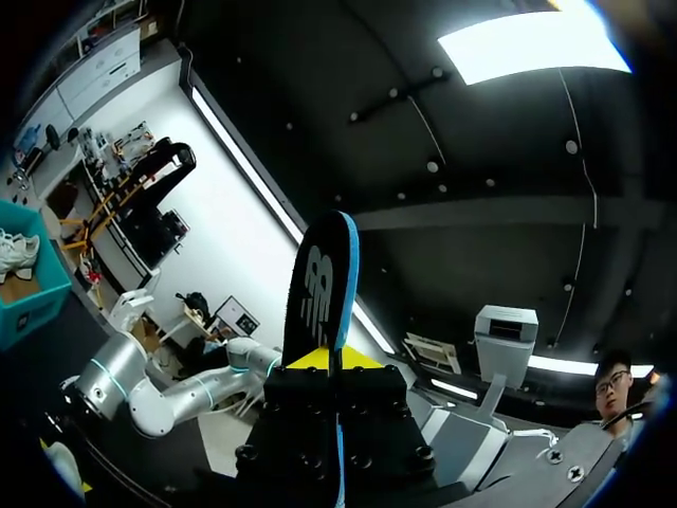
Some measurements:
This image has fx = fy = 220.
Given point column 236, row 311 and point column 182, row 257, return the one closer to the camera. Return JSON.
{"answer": "point column 182, row 257"}

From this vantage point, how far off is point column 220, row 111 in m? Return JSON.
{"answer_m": 2.20}

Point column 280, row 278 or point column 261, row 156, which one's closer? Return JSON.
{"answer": "point column 261, row 156"}

